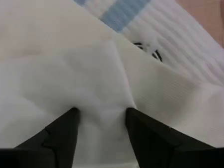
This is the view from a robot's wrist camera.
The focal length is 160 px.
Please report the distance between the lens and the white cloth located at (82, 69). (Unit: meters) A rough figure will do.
0.10 m
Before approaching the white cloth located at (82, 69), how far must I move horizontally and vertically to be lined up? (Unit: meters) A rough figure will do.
0.02 m left, 0.03 m up
